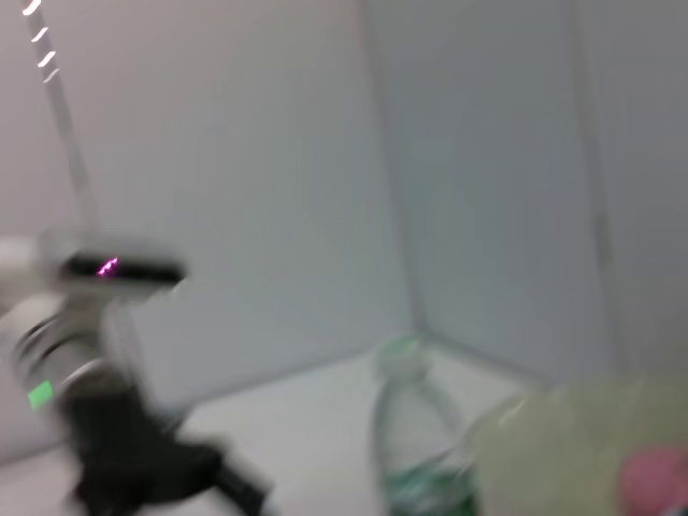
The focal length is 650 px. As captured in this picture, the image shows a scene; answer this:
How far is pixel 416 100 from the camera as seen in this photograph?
31.82 inches

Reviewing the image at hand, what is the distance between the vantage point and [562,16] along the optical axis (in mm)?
555

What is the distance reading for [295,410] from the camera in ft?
2.514

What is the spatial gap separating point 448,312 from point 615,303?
31.5 cm

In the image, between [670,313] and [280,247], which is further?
[280,247]

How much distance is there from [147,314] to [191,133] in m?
0.233

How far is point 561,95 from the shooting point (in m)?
0.578

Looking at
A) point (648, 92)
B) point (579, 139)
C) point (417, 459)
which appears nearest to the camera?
point (417, 459)

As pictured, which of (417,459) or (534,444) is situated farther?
(534,444)

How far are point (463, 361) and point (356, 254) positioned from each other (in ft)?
0.691

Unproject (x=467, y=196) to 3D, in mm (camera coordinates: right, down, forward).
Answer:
(135, -74, 759)

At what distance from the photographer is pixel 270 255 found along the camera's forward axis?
0.868 meters

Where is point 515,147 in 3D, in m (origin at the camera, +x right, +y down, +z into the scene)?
(0.165, -0.112, 0.656)

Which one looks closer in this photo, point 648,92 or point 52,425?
point 648,92

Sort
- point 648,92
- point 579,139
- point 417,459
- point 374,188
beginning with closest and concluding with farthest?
point 417,459
point 648,92
point 579,139
point 374,188

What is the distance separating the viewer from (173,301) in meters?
0.831

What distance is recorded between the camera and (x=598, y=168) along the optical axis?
22.08 inches

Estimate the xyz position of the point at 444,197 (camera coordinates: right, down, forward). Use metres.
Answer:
(0.115, -0.077, 0.806)

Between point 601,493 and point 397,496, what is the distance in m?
0.199

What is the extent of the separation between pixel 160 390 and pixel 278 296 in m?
0.193

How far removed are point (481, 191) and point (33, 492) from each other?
0.570 metres

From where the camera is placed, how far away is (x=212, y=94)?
82.1cm

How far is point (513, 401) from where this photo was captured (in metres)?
0.564
